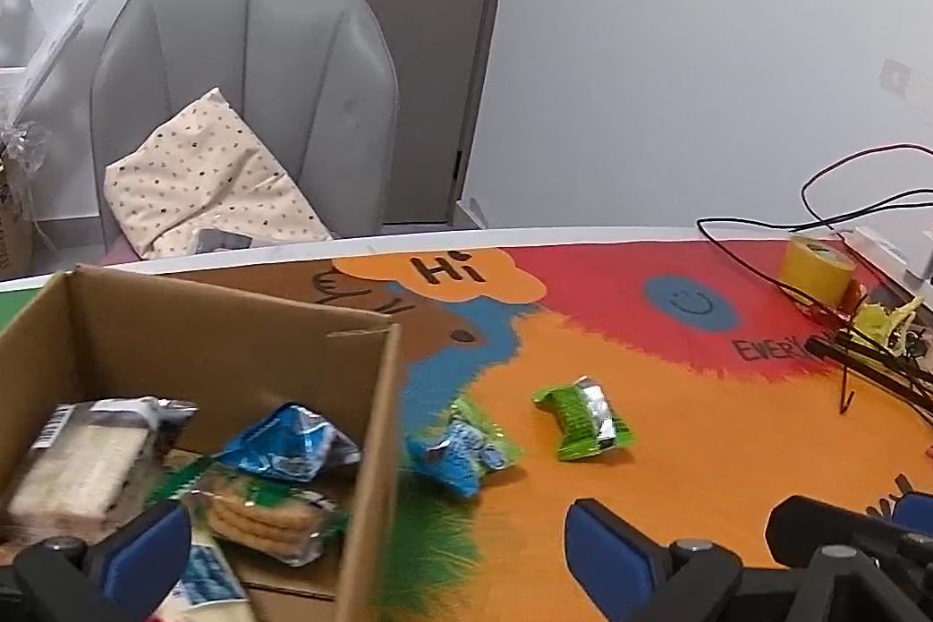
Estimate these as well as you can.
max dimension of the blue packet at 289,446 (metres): 0.048
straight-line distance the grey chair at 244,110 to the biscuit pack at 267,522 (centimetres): 89.7
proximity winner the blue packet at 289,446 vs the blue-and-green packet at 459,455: blue packet
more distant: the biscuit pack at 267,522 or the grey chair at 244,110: grey chair
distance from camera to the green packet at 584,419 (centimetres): 36.3
